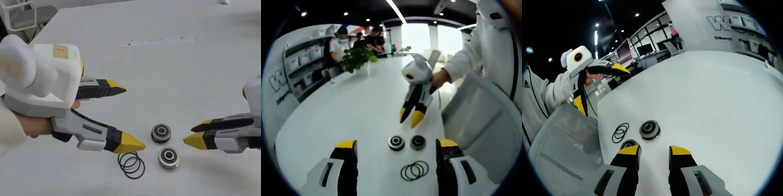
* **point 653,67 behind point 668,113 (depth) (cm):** 48.8
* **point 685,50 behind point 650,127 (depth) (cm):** 178.3
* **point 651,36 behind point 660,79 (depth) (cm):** 268.0
